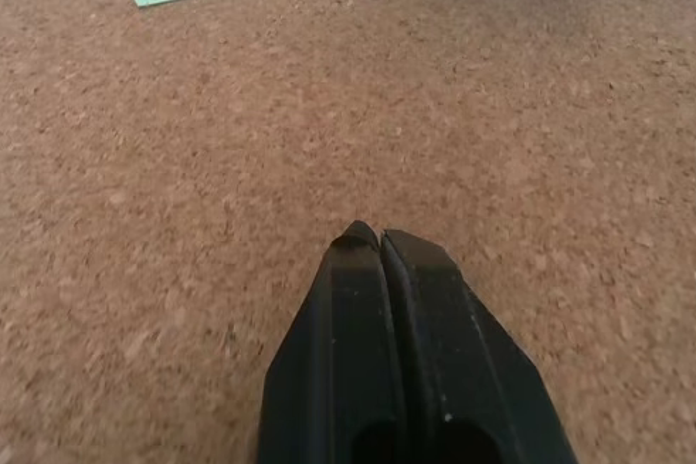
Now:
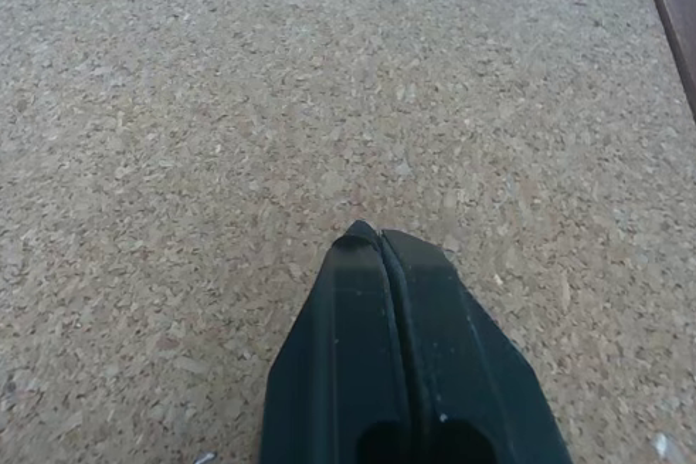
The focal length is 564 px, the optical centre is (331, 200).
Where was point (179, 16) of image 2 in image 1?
[342, 2]
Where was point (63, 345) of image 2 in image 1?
[271, 304]
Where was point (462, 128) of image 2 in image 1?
[643, 127]
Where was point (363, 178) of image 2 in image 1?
[546, 169]
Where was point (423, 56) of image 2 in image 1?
[592, 52]
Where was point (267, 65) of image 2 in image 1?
[435, 54]
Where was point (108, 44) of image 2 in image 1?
[277, 25]
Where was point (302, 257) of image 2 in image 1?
[494, 241]
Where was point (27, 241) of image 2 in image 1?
[225, 205]
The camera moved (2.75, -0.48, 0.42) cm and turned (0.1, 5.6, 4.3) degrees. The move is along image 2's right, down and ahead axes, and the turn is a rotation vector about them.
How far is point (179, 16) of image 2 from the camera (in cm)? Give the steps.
In image 1: (342, 2)
Lens distortion: small
Corrected for the turn = (342, 2) rotated by (-0.1, -5.6, -4.3) degrees = (272, 4)
Shift in x = 272 − 179 = 93 px
Pixels from centre = 272 − 331 = -59 px
Depth = (focal length × move right − pixels from centre × move ahead) ÷ shift = (564 × 2.75 − (-59) × 0.42) ÷ 93 = (1551 − (-24.78)) ÷ 93 = 1575.78 ÷ 93 = 16.9 cm
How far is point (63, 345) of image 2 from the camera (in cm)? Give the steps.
In image 1: (271, 304)
Lens distortion: small
Corrected for the turn = (271, 304) rotated by (-0.1, -5.6, -4.3) degrees = (223, 313)
Shift in x = 223 − 63 = 160 px
Pixels from centre = 223 − 331 = -108 px
Depth = (focal length × move right − pixels from centre × move ahead) ÷ shift = (564 × 2.75 − (-108) × 0.42) ÷ 160 = (1551 − (-45.36)) ÷ 160 = 1596.36 ÷ 160 = 10.0 cm
